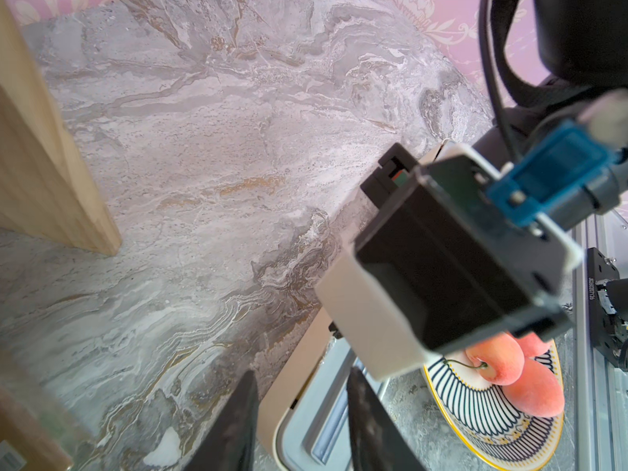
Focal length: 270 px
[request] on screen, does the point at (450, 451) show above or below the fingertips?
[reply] below
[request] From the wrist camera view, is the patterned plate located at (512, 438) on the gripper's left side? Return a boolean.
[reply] false
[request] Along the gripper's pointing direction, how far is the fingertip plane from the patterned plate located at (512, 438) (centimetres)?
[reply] 8.2 centimetres
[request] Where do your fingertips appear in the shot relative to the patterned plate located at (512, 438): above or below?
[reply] above
